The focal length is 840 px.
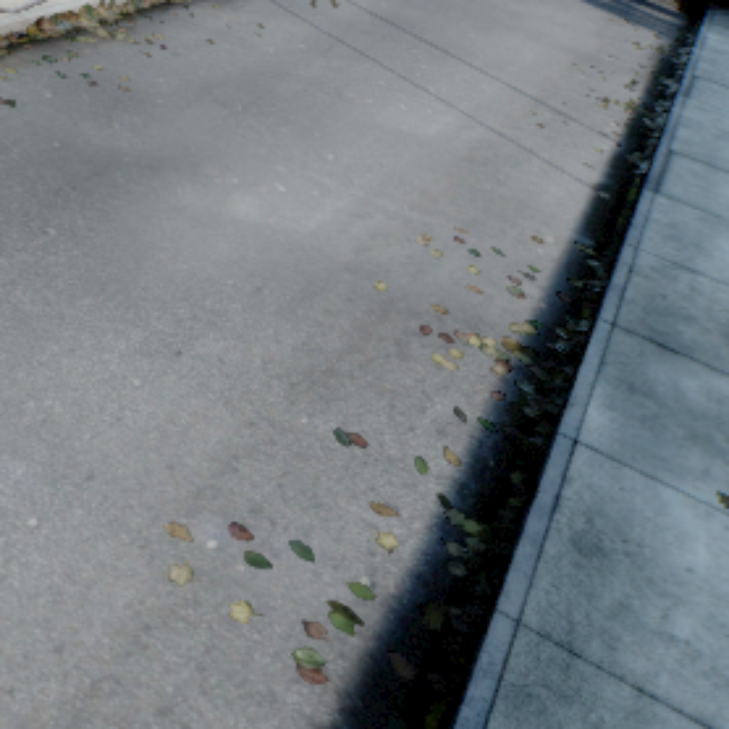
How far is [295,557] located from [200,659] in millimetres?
914

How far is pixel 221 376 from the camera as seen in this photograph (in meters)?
6.05

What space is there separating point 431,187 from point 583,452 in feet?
14.3

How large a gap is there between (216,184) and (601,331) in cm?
389

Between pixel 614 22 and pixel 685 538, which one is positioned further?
pixel 614 22

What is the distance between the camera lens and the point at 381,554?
523 cm

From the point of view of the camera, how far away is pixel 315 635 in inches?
182

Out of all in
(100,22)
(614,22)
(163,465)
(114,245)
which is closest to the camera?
(163,465)

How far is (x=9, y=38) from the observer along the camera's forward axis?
9.67 meters

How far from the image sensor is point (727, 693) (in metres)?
5.01

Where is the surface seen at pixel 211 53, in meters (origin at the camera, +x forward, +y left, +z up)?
(11.20, 2.15, 4.26)

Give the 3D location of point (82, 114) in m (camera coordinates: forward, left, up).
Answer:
(8.70, 3.09, 2.73)

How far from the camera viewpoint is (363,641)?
4698mm

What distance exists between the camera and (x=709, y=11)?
2202cm

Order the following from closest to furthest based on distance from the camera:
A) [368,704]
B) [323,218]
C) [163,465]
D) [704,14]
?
1. [368,704]
2. [163,465]
3. [323,218]
4. [704,14]

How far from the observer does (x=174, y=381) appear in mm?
5841

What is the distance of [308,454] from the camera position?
18.7 ft

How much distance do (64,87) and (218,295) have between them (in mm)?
4078

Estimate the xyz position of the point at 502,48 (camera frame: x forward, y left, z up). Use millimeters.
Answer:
(15236, -2291, 5581)

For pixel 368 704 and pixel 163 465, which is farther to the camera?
pixel 163 465

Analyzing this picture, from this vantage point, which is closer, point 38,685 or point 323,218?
point 38,685

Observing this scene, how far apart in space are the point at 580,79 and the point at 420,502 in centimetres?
1131

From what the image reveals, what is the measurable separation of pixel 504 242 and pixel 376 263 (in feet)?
5.84
